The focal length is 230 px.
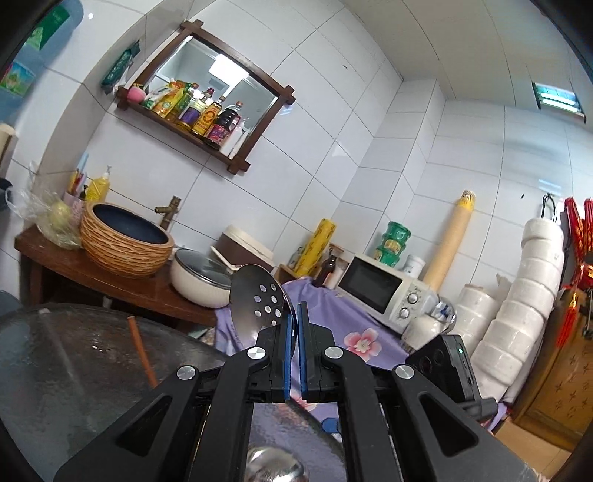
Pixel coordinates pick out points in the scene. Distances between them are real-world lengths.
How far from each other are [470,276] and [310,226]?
1034 millimetres

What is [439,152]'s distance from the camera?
52.43 inches

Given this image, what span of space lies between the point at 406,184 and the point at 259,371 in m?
1.515

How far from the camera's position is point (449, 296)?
1.027 metres

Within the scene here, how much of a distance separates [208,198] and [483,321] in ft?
4.495

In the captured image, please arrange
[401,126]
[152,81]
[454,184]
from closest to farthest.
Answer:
[152,81] < [454,184] < [401,126]

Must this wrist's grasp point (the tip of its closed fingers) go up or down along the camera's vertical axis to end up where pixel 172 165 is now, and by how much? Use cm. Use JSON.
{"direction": "up", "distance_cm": 42.2}

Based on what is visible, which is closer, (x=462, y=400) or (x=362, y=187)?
(x=462, y=400)

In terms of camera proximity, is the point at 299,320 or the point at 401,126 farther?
the point at 401,126

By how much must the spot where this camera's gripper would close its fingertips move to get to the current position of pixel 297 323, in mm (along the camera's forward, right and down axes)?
(-28, 1, -1)

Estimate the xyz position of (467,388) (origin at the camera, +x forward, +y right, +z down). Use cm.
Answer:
(13.2, 15.4, 12.5)

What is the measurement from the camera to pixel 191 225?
1.031 meters

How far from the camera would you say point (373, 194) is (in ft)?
4.440

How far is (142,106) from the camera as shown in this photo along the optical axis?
2.072 feet

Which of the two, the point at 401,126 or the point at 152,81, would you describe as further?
the point at 401,126

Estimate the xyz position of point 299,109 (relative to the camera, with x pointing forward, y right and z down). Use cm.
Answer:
(113.0, 1.7, -80.8)

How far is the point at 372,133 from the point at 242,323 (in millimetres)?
1757

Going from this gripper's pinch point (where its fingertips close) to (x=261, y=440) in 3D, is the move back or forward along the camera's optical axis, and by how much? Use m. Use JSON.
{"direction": "forward", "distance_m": 0.193}

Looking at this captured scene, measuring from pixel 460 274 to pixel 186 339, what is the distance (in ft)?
4.293

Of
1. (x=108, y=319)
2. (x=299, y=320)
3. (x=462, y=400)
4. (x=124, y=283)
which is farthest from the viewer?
(x=124, y=283)

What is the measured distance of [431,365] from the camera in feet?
0.617

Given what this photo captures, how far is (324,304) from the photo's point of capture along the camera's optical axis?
1.063 metres

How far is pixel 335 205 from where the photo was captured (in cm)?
151.8

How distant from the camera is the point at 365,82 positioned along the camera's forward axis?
129.9cm

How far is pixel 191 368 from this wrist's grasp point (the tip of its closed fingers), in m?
0.074

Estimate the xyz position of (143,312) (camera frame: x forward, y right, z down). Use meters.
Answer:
(0.601, -0.499, 0.203)

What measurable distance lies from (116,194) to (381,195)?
56.75 inches
